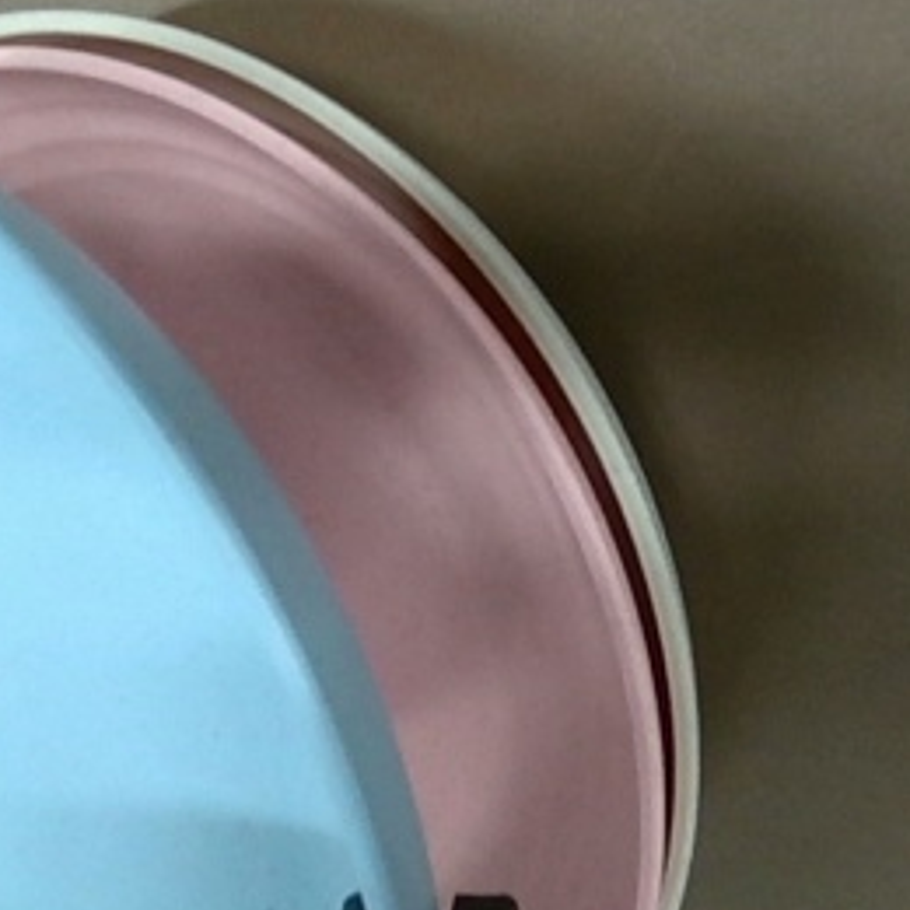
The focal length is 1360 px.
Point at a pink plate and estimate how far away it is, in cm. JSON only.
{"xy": [467, 544], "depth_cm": 19.2}
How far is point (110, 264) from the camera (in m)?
0.203
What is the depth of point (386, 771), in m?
0.136
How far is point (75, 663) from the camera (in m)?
0.197
